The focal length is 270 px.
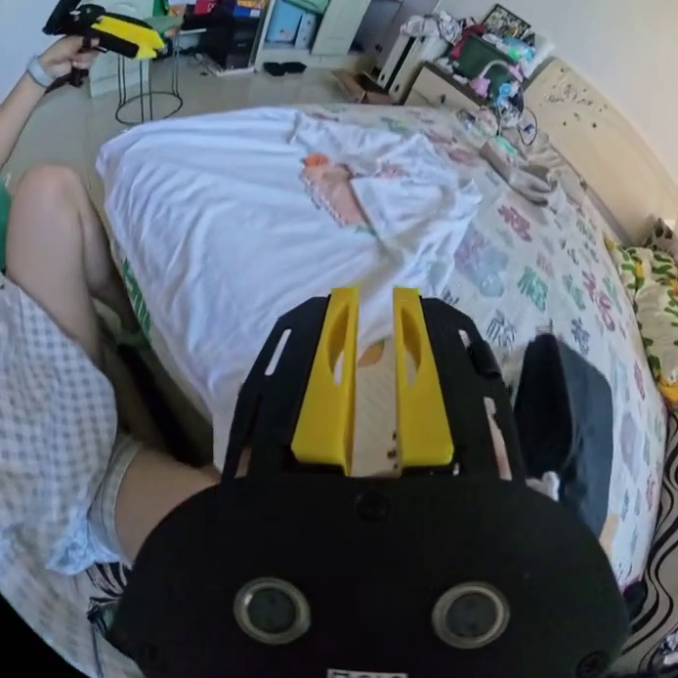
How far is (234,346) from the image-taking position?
0.34m

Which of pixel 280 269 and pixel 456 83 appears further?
pixel 456 83

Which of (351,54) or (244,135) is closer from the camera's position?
(244,135)

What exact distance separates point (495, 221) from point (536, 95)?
6.363ft

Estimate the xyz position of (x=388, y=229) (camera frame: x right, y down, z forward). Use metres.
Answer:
(0.090, -0.203, 0.475)

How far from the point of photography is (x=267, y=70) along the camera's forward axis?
4.993 feet

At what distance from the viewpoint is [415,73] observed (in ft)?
4.51

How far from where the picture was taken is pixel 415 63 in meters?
1.32

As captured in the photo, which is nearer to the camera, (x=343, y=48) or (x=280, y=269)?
(x=280, y=269)

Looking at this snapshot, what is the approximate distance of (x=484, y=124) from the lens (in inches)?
40.89

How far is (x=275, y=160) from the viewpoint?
44.9 cm

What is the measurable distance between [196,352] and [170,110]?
5.753 ft

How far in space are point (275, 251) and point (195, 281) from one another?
122 mm

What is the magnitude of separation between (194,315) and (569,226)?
4.522 ft

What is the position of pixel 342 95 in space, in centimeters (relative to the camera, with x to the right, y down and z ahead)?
(-4.1, -194.0, 165.3)

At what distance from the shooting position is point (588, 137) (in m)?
1.10

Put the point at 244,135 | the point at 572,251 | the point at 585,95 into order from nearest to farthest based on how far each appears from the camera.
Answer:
the point at 244,135 → the point at 572,251 → the point at 585,95

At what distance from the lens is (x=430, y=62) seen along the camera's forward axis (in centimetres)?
126.7

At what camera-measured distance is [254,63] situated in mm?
1425

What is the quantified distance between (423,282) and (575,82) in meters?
2.41

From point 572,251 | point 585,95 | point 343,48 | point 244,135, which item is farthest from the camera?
point 343,48

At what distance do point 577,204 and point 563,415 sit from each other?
65.68 inches

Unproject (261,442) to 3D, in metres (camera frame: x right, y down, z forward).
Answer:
(-0.020, 0.027, 0.068)
